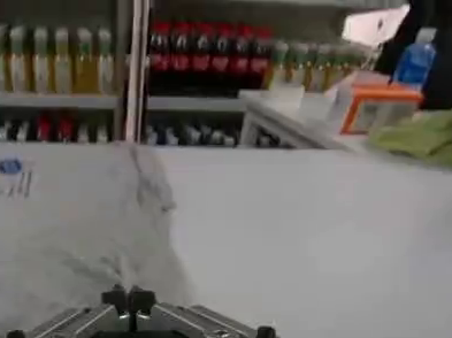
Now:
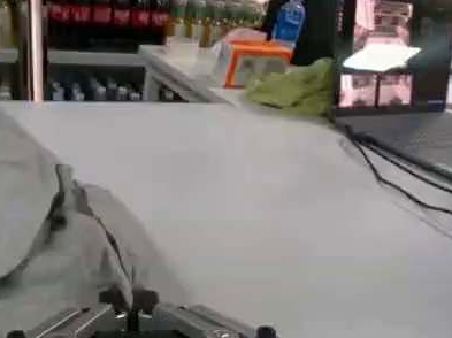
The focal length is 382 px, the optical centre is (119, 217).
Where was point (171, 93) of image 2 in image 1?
[268, 138]
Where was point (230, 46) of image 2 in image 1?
[349, 90]
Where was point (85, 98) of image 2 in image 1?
[179, 142]
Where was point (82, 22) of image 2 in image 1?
[181, 70]
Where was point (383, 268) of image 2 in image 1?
out of view
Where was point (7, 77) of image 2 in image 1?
[105, 122]
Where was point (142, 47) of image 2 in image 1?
[241, 93]
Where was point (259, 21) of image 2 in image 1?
[367, 64]
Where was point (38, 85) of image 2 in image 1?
[134, 131]
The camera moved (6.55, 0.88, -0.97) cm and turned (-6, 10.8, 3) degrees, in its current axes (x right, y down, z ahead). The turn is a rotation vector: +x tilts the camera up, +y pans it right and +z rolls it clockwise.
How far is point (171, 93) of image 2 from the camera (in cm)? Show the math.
Same point in image 1: (268, 138)
Lens distortion: small
Without the rotation = (268, 138) rotated by (6, -10.8, -3) degrees = (188, 95)
Parallax in x = 188 - 171 = 17 px
Pixels from centre = 188 - 119 = 69 px
Depth = (focal length × move right - pixels from centre × move ahead) / parallax = (382 × 6.55 - 69 × (-0.97)) / 17 = (2502.1 - (-66.93)) / 17 = 2569.03 / 17 = 151.1 cm
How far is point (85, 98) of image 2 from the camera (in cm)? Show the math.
Same point in image 1: (179, 142)
Lens distortion: small
Without the rotation = (179, 142) rotated by (6, -10.8, -3) degrees = (102, 99)
Parallax in x = 102 - 85 = 17 px
Pixels from centre = 102 - 119 = -17 px
Depth = (focal length × move right - pixels from centre × move ahead) / parallax = (382 × 6.55 - (-17) × (-0.97)) / 17 = (2502.1 - 16.49) / 17 = 2485.61 / 17 = 146.2 cm
